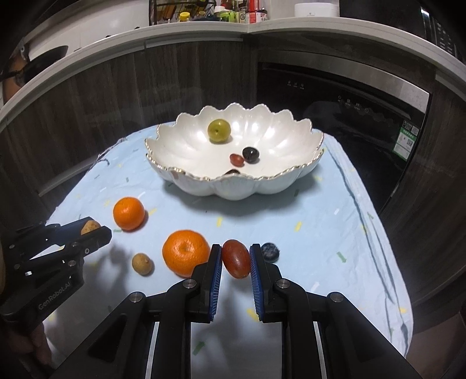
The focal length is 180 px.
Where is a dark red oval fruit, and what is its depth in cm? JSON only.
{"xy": [236, 259], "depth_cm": 10.9}
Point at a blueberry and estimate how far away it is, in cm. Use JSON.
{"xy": [270, 251], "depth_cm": 17.3}
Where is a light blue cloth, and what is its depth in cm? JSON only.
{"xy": [320, 233], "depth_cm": 19.7}
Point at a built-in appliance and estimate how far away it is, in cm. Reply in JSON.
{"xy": [349, 96], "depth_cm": 32.5}
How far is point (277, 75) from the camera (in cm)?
49.7
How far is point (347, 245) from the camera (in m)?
0.18
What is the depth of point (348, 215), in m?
0.21
